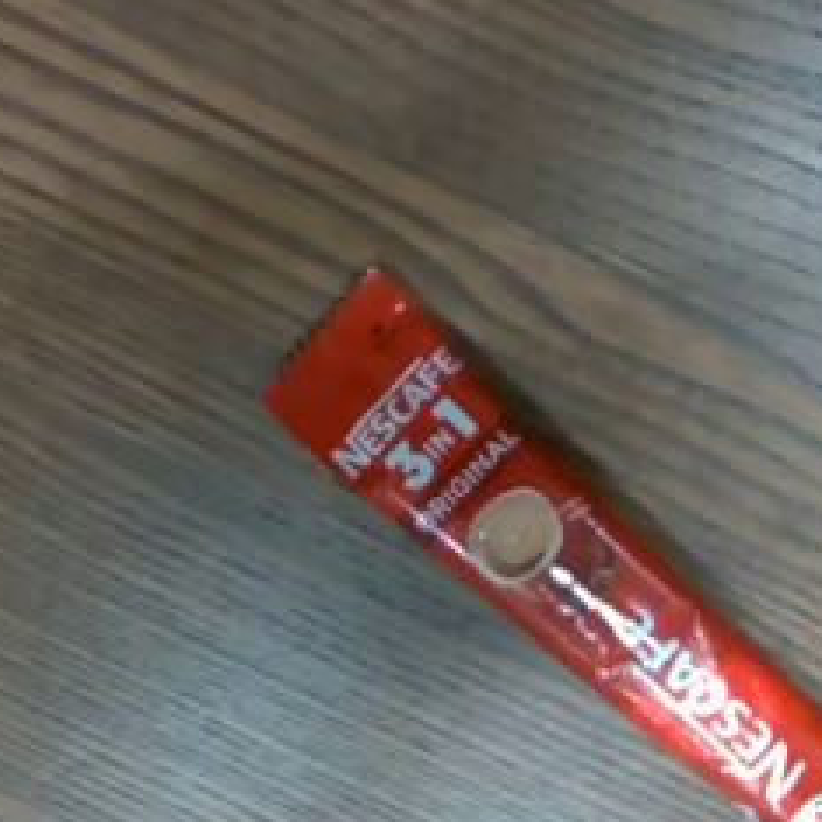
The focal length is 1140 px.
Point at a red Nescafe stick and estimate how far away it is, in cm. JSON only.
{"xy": [383, 400], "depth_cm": 20.8}
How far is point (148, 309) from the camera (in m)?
0.216
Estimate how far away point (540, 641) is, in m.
0.219
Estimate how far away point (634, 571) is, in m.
0.213
